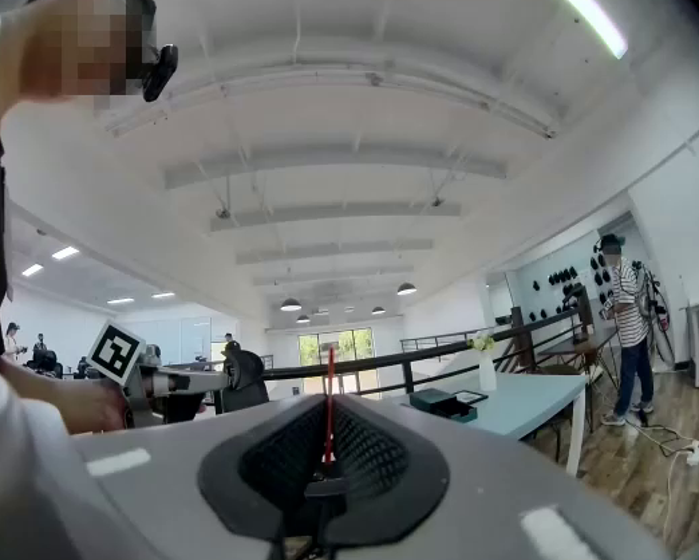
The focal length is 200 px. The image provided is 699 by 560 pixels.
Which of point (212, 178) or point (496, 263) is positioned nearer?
point (212, 178)

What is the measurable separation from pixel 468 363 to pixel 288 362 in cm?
586.1

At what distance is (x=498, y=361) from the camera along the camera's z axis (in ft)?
5.05

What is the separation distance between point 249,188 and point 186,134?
134.6cm

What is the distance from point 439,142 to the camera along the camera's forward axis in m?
2.70

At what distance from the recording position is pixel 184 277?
3.08 metres

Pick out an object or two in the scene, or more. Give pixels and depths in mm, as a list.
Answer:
- dark box [442, 399]: 812 mm

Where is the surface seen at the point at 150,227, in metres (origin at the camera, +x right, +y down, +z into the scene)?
(-3.112, -0.913, 2.311)

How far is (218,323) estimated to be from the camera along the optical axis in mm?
5309

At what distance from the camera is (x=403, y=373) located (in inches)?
55.07

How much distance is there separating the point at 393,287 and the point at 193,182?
711.9 cm

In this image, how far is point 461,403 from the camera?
0.76 metres

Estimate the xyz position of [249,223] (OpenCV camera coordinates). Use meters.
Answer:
(-2.001, -1.186, 3.755)

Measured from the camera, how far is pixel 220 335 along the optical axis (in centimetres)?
519.9

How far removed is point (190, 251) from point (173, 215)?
0.79 metres

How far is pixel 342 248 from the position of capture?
5.45m

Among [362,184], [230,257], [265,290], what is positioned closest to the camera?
[362,184]

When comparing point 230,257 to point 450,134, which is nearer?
point 450,134
